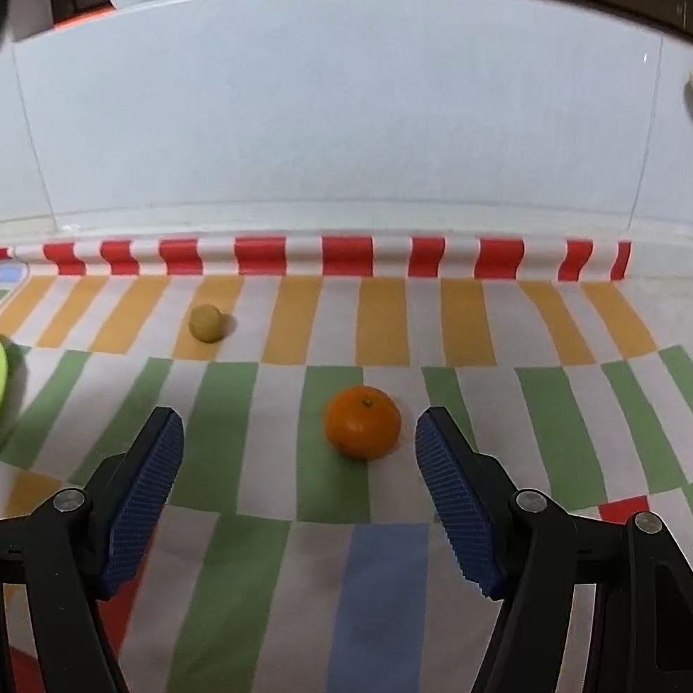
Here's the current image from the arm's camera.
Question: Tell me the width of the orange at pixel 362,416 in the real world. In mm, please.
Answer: 42

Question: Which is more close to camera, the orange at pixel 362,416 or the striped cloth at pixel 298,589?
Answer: striped cloth

